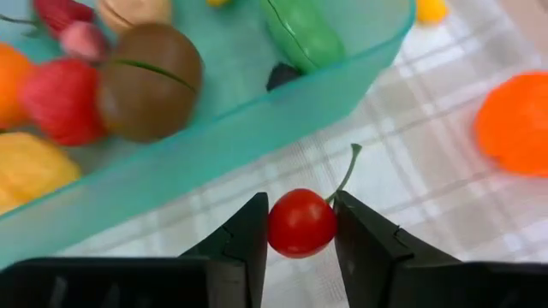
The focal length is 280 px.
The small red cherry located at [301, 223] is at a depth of 3.5 inches.
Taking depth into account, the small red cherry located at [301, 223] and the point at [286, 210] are 0.3 inches apart.
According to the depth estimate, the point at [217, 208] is 6.1 inches from the camera.
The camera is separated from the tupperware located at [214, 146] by 4.6 inches.
